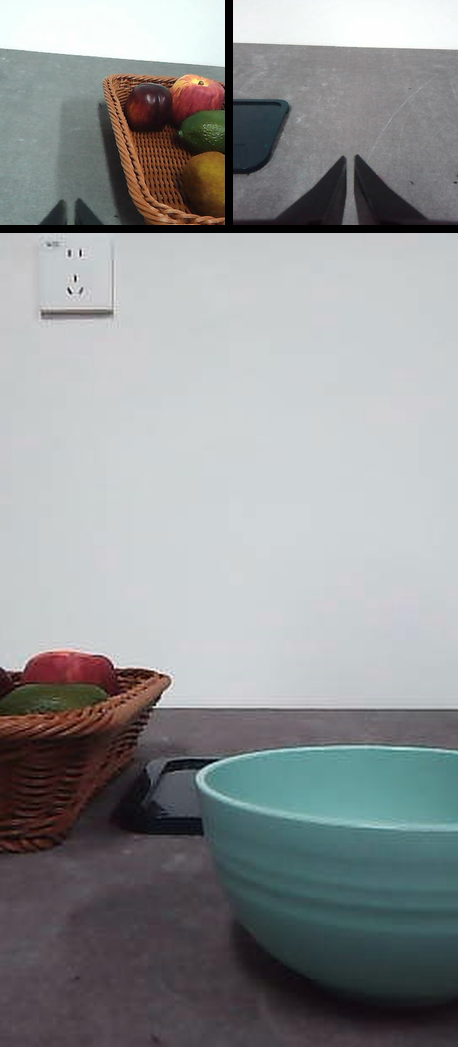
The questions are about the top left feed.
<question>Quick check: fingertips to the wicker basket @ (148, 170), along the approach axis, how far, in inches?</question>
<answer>7.3 inches.</answer>
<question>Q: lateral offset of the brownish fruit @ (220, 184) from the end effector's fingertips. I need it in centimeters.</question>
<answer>Right 12.9 centimeters.</answer>
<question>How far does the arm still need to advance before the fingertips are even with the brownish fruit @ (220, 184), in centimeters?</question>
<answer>11.4 centimeters.</answer>
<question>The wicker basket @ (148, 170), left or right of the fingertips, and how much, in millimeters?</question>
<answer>Right 86 millimeters.</answer>
